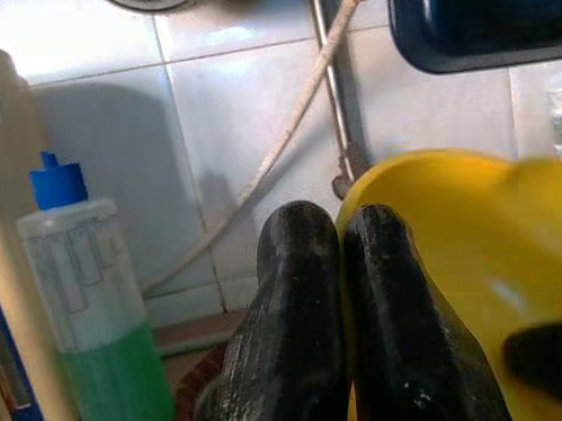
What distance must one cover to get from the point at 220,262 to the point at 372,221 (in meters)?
0.41

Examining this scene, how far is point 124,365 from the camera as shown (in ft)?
1.01

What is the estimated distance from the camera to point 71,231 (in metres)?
0.29

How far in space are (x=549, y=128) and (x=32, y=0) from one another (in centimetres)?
57.5

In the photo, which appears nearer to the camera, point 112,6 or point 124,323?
point 124,323

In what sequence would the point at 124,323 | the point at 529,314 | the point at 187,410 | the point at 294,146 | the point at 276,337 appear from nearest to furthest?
1. the point at 276,337
2. the point at 529,314
3. the point at 124,323
4. the point at 187,410
5. the point at 294,146

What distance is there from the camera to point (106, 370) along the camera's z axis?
30.2cm

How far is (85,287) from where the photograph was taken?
0.955ft

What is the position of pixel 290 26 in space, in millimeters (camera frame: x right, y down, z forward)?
(10, -191, 467)

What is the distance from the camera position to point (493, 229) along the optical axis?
0.17 metres

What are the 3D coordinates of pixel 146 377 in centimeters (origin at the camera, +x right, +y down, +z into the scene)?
(-9.2, 11.5, 32.0)

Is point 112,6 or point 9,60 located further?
point 112,6

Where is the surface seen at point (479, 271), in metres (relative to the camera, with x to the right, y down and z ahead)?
(0.075, 0.023, 0.168)

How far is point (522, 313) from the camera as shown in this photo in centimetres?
16.4

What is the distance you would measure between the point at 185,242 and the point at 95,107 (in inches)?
6.33

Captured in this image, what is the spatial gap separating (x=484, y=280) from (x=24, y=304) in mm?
272

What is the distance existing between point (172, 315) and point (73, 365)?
0.631 feet

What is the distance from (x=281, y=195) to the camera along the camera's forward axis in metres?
0.49

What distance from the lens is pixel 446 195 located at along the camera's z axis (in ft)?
0.52

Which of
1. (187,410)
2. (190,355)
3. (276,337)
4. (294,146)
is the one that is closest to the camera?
(276,337)

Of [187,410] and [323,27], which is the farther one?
[323,27]

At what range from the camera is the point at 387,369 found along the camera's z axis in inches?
2.36

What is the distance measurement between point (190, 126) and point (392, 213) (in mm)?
402
